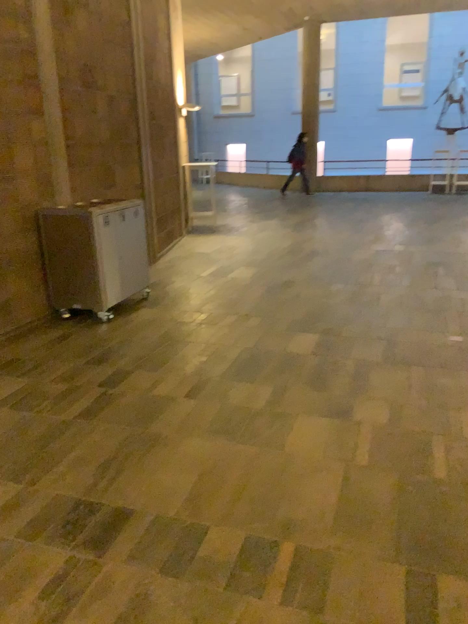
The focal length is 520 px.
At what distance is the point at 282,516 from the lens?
2.21 metres

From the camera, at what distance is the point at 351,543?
205 cm

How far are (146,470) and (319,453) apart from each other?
0.88m

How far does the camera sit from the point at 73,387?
3.46 meters

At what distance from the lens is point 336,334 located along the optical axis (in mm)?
4289

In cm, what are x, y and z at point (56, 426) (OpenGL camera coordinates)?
(-102, -70, -298)

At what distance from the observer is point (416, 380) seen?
3445 millimetres

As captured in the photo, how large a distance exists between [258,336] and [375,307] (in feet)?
4.35

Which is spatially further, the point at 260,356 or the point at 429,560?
the point at 260,356

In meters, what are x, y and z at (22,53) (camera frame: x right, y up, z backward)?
(-1.77, 2.11, -4.36)

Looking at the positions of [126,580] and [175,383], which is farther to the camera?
[175,383]

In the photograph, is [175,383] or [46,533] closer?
[46,533]

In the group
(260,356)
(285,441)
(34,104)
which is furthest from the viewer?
(34,104)

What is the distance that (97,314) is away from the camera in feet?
15.7

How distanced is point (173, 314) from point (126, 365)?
1201mm

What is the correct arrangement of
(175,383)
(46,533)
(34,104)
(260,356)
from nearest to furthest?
(46,533) < (175,383) < (260,356) < (34,104)

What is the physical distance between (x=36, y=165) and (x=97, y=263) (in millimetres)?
1065

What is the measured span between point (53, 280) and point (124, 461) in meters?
2.51

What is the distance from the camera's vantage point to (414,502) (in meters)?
2.27

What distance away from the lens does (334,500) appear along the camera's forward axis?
2.31 metres

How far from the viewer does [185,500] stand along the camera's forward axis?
7.63 feet

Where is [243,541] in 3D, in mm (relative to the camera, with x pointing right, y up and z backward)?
(43, -944, -2074)

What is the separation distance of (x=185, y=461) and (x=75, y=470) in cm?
54
